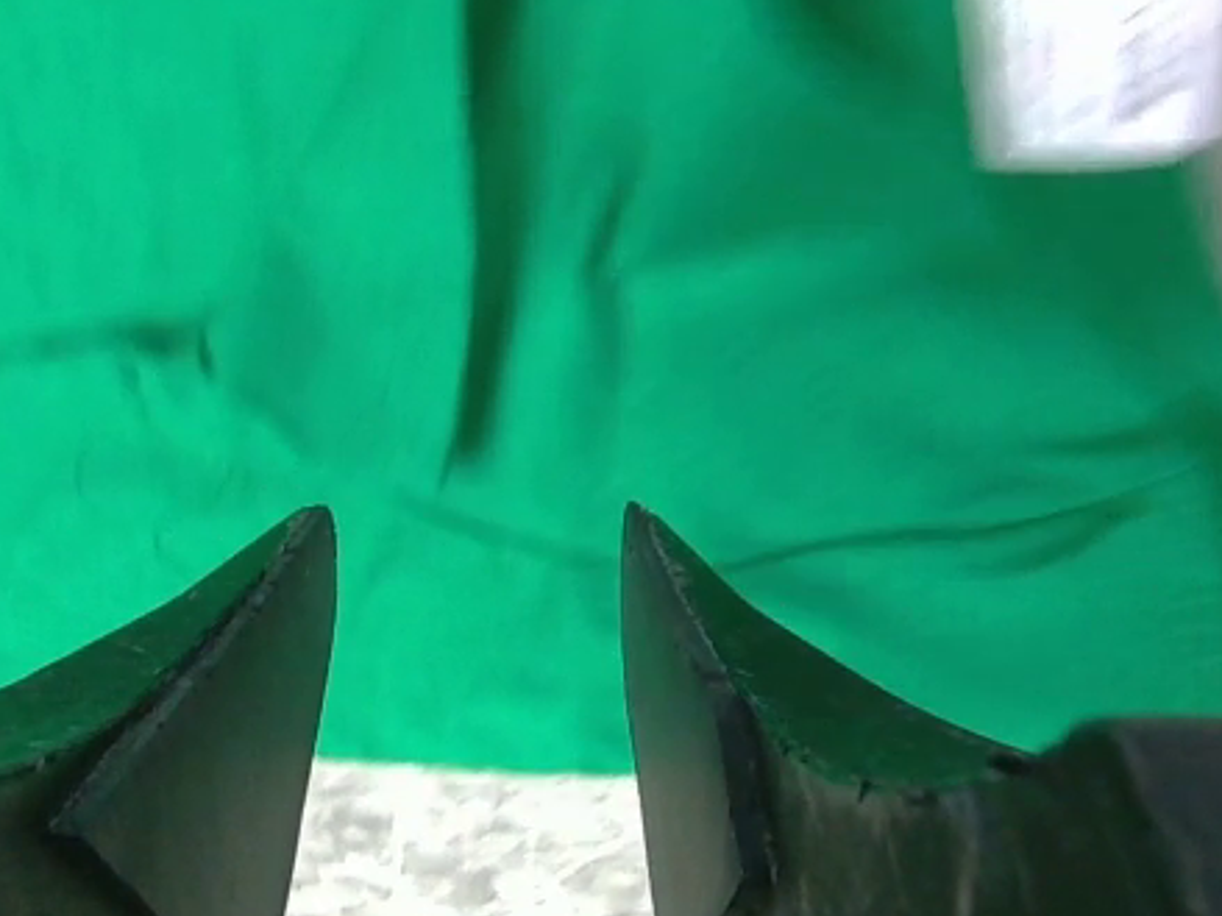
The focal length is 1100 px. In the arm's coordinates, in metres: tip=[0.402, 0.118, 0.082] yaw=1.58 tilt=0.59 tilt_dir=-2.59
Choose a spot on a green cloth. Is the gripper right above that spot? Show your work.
Green cloth: at (146, 143)
Where the gripper would land: (602, 376)
Gap right in the image ≈ -0.095 m
Gap up in the image ≈ 0.039 m
Image right, in the arm's axes = (cos(yaw), sin(yaw)) = (cos(1.58), sin(1.58)) = (-0.009, 1.000)
Image up, in the arm's axes = (-sin(yaw), cos(yaw)) = (-1.000, -0.009)
Move = gap right × image right + gap up × image up = -0.095 × (-0.009, 1.000) + 0.039 × (-1.000, -0.009) = (-0.038, -0.095) m
Target = tip + move = (0.402, 0.118) + (-0.038, -0.095) = (0.364, 0.023) m
Distance to move = √((-0.038)² + (-0.095)²) = 0.102 m
Lined up (within 0.02 m)? 0.102 ≥ 0.02, so no
